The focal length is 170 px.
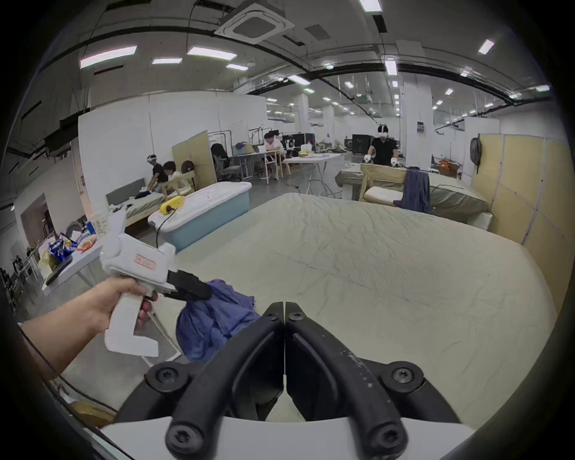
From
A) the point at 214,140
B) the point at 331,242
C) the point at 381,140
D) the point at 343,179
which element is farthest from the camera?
the point at 214,140

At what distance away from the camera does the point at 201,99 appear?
377.2 cm

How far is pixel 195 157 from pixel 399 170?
3709 millimetres

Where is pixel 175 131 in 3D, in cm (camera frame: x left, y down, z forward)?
(309.1, -272.2, 350.1)

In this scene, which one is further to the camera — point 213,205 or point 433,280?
point 213,205

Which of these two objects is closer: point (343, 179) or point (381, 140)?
point (343, 179)

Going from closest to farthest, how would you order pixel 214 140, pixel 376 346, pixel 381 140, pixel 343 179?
pixel 376 346 → pixel 343 179 → pixel 381 140 → pixel 214 140

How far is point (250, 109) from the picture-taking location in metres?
5.283

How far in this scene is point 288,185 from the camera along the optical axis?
359.5 centimetres

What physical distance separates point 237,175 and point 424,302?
474.5 cm

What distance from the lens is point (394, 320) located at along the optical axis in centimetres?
34.2

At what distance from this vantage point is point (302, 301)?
0.449m

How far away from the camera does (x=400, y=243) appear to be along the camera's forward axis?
2.009 ft

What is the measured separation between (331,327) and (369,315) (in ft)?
0.356

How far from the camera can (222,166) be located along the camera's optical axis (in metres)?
3.539

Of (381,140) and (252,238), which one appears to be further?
(381,140)

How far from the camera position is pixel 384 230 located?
0.713 meters

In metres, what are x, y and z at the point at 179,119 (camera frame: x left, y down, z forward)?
(3.041, -3.137, 3.460)

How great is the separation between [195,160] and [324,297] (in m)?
3.854

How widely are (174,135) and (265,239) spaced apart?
4.868 m

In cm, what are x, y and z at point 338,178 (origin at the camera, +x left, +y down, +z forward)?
(-68.0, -69.4, 214.0)

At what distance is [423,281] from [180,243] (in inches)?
39.55

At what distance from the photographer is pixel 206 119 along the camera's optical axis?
13.548ft
